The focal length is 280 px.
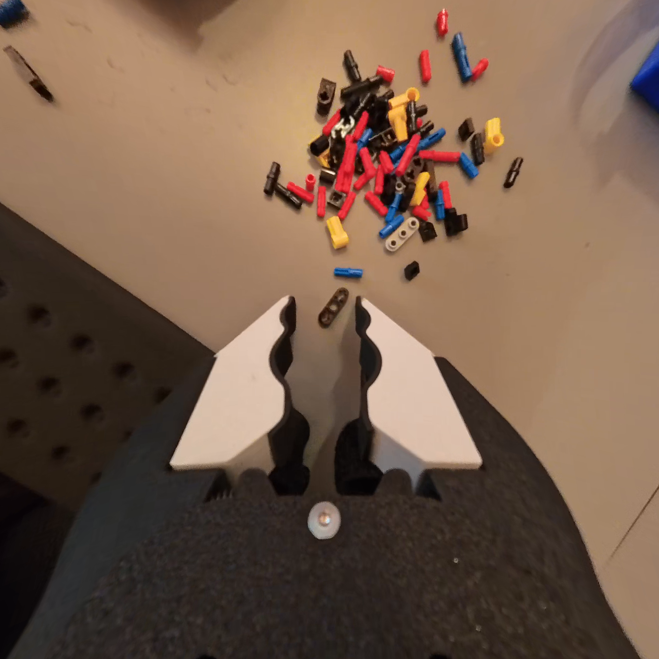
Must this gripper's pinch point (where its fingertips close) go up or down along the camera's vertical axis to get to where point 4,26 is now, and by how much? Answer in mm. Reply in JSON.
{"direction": "up", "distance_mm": 134}

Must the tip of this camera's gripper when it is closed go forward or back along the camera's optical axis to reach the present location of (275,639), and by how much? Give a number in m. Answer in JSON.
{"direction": "back", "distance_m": 0.115}

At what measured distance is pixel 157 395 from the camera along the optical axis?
0.131 meters

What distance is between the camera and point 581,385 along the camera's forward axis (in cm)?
17.3

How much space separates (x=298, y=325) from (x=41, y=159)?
0.506 ft

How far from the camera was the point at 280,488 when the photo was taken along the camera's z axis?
14.5cm

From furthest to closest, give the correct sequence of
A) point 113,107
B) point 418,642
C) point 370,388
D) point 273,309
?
point 113,107 > point 273,309 > point 370,388 > point 418,642

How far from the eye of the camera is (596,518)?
0.579 feet

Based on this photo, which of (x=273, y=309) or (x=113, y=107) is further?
(x=113, y=107)

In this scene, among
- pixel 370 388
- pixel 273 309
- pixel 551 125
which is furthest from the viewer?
pixel 551 125

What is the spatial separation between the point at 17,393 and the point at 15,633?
14.6cm

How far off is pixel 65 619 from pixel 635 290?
27.6 cm

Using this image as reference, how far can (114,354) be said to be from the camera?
0.421 feet

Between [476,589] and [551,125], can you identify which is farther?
[551,125]

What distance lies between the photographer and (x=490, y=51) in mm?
161

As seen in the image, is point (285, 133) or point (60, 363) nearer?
point (60, 363)

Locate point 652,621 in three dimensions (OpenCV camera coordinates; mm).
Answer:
(213, 193, 182)

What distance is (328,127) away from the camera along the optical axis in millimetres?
149

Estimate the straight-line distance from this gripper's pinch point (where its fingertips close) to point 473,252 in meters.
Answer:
0.092

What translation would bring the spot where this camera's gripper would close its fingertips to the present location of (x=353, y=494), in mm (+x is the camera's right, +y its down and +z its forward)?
(15, 113, 11)

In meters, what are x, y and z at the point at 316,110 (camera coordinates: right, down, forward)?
(-0.007, -0.121, 0.152)

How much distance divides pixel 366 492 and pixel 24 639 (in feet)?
0.474

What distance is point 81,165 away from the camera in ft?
0.466

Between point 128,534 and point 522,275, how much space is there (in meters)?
0.205

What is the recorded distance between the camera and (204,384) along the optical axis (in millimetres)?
83

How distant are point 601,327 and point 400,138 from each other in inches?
6.63

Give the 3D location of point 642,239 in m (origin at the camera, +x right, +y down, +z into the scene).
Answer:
(0.196, -0.057, 0.173)
